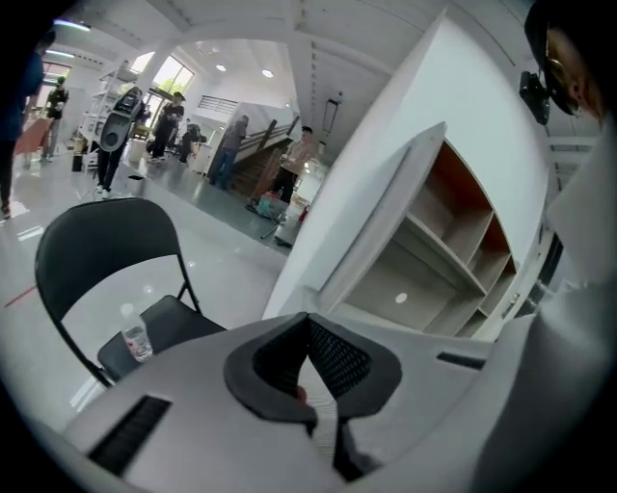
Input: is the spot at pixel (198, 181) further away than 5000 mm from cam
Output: No.
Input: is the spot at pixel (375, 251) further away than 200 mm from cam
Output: Yes.
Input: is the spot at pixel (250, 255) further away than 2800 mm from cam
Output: No.
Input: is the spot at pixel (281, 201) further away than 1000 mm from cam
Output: Yes.
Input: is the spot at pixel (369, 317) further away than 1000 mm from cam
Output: No.
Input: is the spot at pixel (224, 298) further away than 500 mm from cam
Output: Yes.
